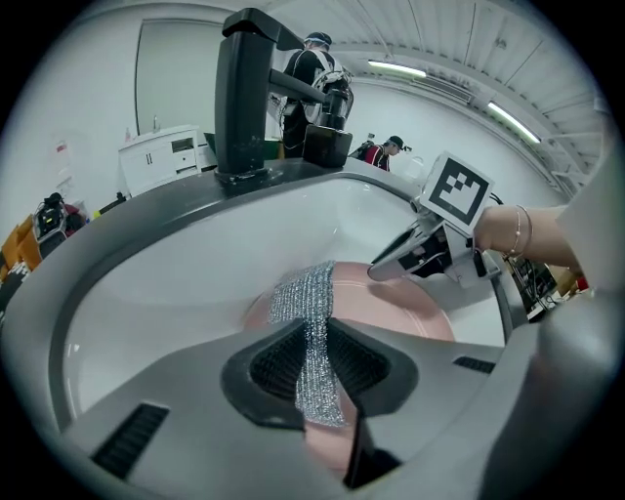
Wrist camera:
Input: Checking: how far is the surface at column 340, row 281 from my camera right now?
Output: about 22.5 centimetres
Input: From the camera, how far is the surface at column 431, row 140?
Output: about 256.9 centimetres
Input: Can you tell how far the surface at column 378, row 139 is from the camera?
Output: about 326.5 centimetres
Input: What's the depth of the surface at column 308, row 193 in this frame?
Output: about 20.4 centimetres
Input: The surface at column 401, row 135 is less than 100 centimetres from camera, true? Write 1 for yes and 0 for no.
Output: 0
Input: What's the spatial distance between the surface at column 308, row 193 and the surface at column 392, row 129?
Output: about 459.3 centimetres
